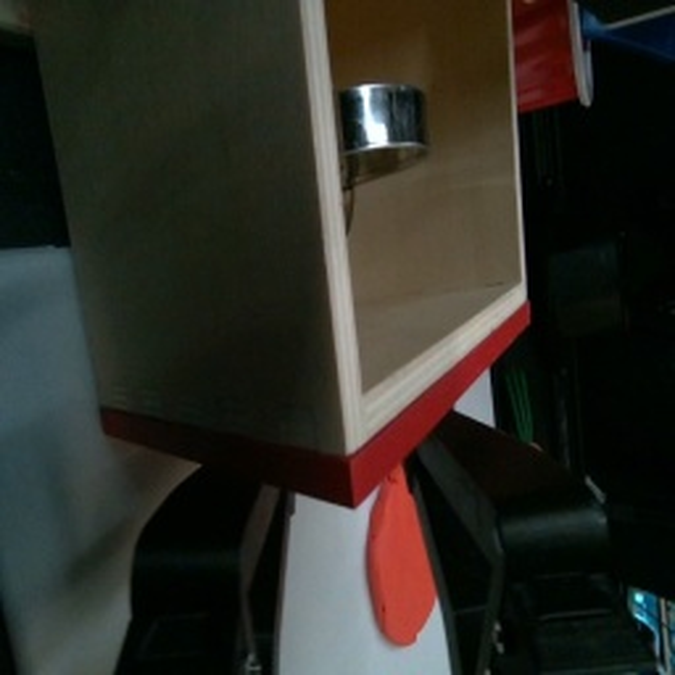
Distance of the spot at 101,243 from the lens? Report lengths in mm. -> 85 mm
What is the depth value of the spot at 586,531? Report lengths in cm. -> 7.2 cm
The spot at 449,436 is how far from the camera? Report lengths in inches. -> 4.0 in
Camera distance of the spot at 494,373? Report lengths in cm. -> 33.1 cm
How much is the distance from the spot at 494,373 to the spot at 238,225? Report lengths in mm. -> 301 mm
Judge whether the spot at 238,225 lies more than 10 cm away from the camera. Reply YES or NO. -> NO
